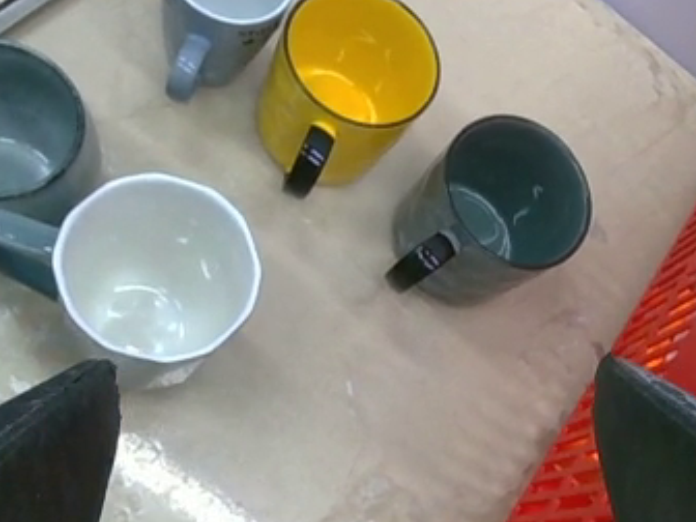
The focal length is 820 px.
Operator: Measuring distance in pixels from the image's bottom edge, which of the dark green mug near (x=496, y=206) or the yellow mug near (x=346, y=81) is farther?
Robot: The yellow mug
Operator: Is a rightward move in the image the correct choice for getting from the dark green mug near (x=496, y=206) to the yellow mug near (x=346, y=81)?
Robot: No
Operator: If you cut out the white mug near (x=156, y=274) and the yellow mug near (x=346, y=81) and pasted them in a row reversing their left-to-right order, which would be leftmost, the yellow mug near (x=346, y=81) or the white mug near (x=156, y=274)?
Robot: The yellow mug
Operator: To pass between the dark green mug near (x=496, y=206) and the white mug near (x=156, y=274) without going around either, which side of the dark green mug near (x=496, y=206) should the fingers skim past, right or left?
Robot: Left
